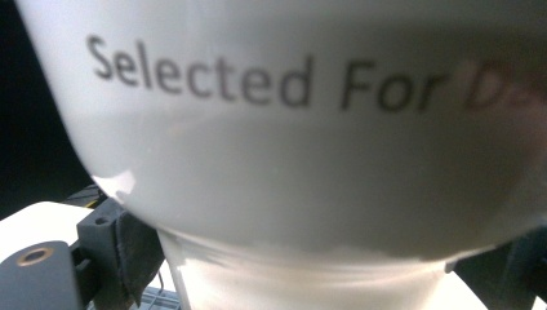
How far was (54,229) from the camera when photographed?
44.7 cm

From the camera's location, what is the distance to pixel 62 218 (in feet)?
1.548

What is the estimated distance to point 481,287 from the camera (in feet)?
0.244

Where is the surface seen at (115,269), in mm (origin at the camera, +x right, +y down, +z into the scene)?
(-40, 29, 71)

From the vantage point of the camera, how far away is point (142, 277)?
79 mm

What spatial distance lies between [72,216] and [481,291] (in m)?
0.569

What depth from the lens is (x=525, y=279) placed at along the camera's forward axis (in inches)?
2.68

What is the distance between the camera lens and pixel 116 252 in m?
0.071

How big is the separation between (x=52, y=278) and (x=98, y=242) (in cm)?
1.3

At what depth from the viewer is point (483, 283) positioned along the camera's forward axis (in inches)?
2.92

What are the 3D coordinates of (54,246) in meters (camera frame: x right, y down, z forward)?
(-0.053, 0.022, 0.067)

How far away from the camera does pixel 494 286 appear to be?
7.1 cm

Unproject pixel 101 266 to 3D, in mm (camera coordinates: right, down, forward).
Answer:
(-44, 29, 71)

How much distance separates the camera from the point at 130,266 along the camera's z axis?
0.074 meters
